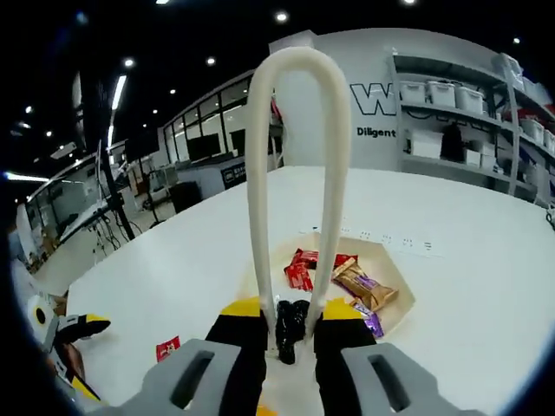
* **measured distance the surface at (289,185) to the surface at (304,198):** 6.9 inches
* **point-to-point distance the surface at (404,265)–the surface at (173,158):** 250.9 inches
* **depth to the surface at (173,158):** 192.0 inches
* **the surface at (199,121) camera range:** 159.4 inches
